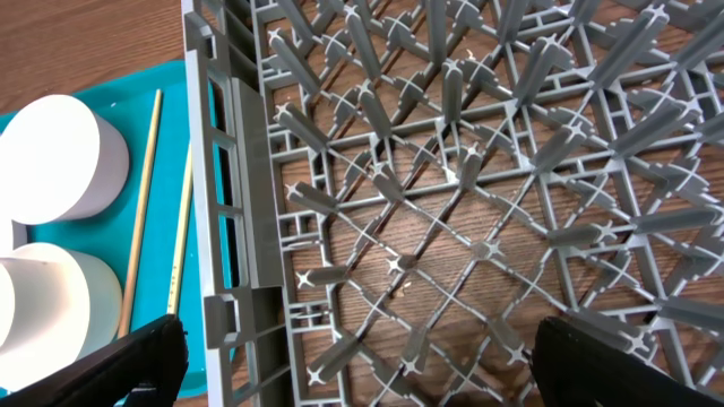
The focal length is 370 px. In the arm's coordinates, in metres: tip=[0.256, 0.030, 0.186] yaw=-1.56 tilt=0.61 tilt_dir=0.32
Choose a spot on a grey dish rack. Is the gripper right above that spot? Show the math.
Grey dish rack: at (662, 117)
Going straight down, the gripper lands at: (411, 284)
Error right in the picture ≈ 0.140 m
Error up in the picture ≈ 0.095 m
Picture right, in the arm's axes = (cos(yaw), sin(yaw)) = (cos(-1.56), sin(-1.56)) = (0.011, -1.000)
Picture up, in the arm's axes = (-sin(yaw), cos(yaw)) = (1.000, 0.011)
Move = error right × picture right + error up × picture up = 0.140 × (0.011, -1.000) + 0.095 × (1.000, 0.011) = (0.097, -0.139) m
Goal = tip + move = (0.256, 0.030) + (0.097, -0.139) = (0.353, -0.109) m
Length of the move = √(0.097² + (-0.139)²) = 0.169 m
Lined up (within 0.02 m)? 0.169 ≥ 0.02, so no
